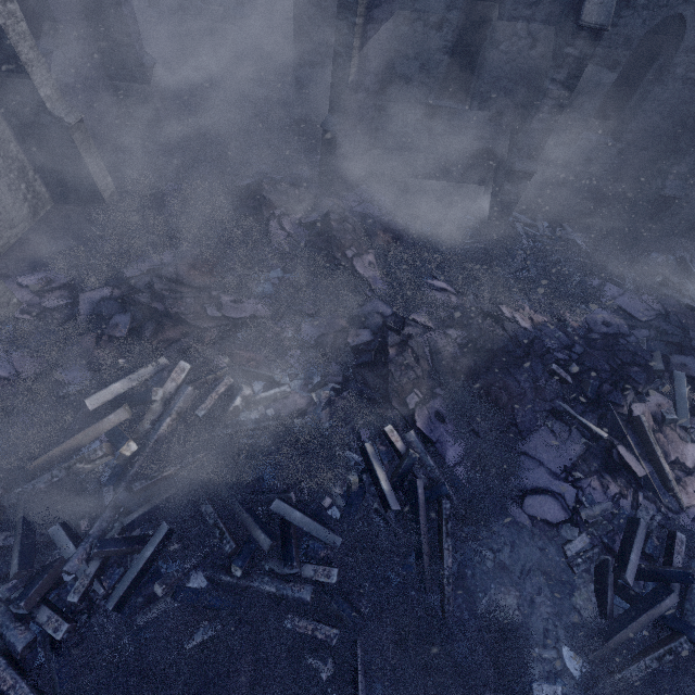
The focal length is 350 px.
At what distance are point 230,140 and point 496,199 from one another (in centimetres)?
902

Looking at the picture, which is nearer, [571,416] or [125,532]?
[125,532]

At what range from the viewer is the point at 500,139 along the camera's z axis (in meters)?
10.2

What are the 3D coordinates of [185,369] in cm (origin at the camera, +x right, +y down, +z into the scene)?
(-299, 41, 641)

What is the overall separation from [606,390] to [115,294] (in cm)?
1052

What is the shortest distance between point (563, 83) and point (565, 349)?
20.2 feet

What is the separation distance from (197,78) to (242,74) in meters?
2.07

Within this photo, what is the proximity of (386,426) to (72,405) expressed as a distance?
18.1 feet

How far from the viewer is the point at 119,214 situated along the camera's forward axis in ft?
28.8

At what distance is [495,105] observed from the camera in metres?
9.52

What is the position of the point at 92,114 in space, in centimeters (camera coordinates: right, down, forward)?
(-764, -699, 1042)

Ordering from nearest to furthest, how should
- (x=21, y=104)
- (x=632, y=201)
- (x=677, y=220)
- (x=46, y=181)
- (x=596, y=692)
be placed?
(x=596, y=692) < (x=21, y=104) < (x=46, y=181) < (x=632, y=201) < (x=677, y=220)

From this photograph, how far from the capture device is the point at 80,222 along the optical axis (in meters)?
9.20

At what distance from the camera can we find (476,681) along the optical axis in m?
4.61

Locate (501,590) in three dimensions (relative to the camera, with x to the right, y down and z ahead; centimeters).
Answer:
(240, 379, 542)

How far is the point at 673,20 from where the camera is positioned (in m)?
8.19

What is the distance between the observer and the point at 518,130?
940 cm

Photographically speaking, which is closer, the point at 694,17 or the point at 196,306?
the point at 196,306

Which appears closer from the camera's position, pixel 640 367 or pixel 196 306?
pixel 196 306

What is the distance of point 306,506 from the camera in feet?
18.1

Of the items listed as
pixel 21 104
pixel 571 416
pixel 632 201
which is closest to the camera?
pixel 571 416

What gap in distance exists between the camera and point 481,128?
9.99 m

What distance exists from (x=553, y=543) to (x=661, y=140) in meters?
11.4
